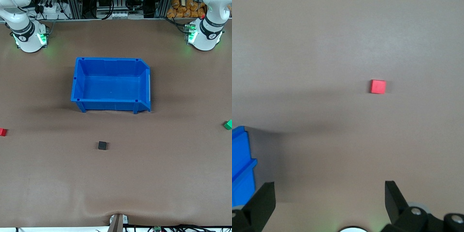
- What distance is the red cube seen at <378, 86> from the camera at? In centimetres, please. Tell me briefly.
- The depth is 51.8 cm.
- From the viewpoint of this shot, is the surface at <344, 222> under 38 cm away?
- no
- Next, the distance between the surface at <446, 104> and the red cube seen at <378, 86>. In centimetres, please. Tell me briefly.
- They're about 21.4 cm apart.
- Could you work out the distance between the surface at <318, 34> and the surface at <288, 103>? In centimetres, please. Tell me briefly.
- About 21.9 cm, straight-line.
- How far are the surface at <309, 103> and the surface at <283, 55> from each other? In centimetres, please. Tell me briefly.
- It's about 15.6 cm.
